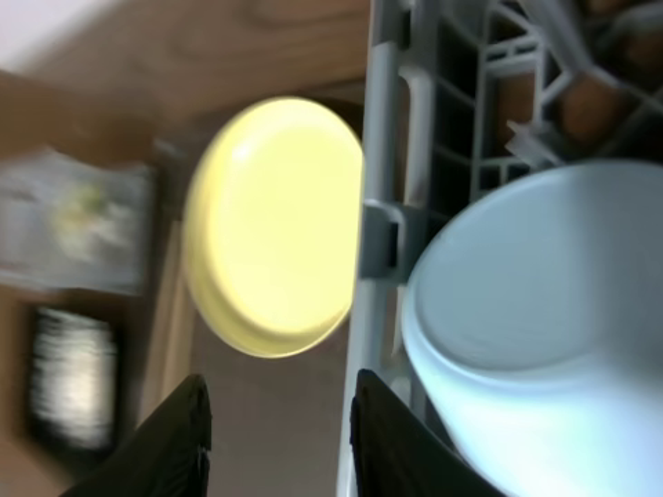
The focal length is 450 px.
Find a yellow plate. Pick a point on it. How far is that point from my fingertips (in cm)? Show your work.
Where the fingertips would meet: at (271, 410), depth ≈ 9.5 cm
Yellow plate: at (271, 214), depth ≈ 34.8 cm
Ahead = object depth - fingertip depth = 34.8 - 9.5 = 25.3 cm
Right of the fingertips ≈ 0.0 cm
Down from the fingertips ≈ -5.9 cm
Total distance = sqrt(ahead^2 + right^2 + down^2) = sqrt(25.3^2 + 0.0^2 + (-5.9)^2) = 26.0 cm
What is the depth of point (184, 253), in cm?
38.6
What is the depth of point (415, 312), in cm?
16.1
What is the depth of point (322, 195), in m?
0.314
